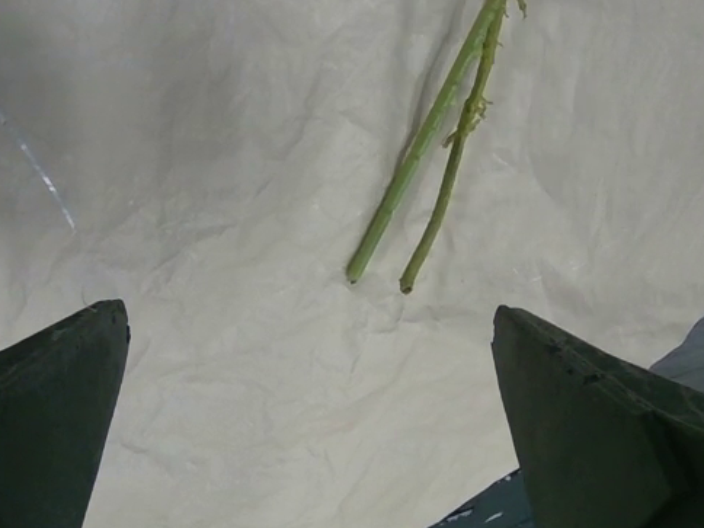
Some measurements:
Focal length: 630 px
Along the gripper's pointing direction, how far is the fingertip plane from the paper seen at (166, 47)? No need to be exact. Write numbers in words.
seven centimetres
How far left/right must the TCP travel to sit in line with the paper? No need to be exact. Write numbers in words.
four centimetres to the left
